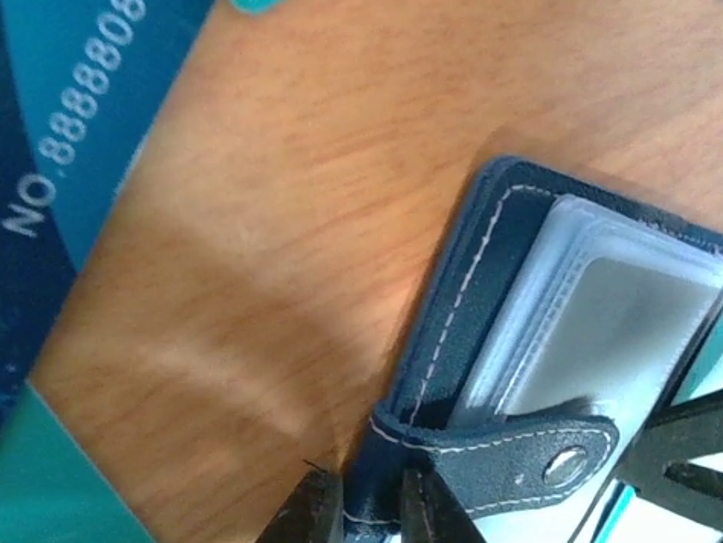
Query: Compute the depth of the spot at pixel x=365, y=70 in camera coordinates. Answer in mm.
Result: 67
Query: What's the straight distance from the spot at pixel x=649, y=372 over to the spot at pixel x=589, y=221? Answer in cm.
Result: 5.0
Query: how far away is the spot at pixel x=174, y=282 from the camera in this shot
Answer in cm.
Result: 6.5
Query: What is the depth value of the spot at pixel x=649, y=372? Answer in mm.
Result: 123
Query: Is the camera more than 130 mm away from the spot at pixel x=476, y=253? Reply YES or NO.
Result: NO.
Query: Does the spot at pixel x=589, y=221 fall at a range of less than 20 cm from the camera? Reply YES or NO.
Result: YES.
